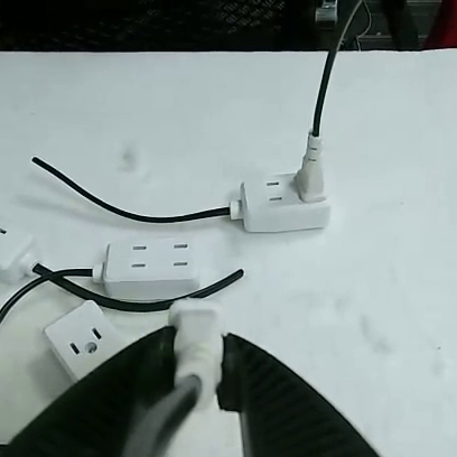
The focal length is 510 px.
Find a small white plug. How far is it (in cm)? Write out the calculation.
Location: (310, 176)
Opposite edges: (306, 147), (311, 202)
Apparent span = √((311 − 306)² + (202 − 147)²) = 55 px
Actual span ≈ 3.1 cm
Distance from the camera = focal length × actual span / apparent span = 510 × 3.1 / 55 = 28.7 cm
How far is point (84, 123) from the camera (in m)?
0.36
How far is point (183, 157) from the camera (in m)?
0.34
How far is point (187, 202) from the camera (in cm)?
31.1
